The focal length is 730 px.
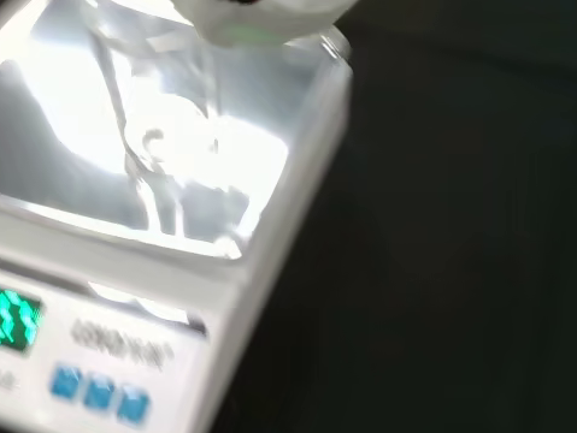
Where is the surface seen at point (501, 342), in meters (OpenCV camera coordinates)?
(0.104, 0.062, 0.369)

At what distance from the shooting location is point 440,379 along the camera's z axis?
357 millimetres

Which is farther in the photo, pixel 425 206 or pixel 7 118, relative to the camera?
pixel 425 206

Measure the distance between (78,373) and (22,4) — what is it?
0.697ft

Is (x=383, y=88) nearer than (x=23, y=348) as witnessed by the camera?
No

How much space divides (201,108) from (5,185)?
3.92 inches

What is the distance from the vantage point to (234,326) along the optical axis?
1.069ft

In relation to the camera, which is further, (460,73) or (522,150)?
(460,73)

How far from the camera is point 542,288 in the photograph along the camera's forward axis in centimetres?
38.8

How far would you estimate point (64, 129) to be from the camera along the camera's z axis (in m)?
0.352

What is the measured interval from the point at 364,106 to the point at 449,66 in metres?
0.067

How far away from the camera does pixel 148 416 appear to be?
31.0cm

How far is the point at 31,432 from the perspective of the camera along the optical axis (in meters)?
0.318

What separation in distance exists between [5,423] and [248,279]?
0.124 meters

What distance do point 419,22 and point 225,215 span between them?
259 millimetres

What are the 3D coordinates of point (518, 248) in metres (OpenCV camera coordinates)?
(0.123, 0.017, 0.402)

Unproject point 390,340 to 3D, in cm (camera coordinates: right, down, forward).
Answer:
(5.1, 6.2, 36.9)

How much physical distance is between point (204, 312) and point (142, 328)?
1.11 inches

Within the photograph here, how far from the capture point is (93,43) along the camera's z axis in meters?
0.390

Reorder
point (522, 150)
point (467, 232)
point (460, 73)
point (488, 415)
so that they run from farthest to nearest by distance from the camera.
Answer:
point (460, 73) > point (522, 150) > point (467, 232) > point (488, 415)

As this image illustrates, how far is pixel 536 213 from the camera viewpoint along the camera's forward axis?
416 mm

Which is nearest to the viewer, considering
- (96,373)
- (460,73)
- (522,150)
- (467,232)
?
(96,373)

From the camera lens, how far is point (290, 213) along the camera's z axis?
0.373 meters
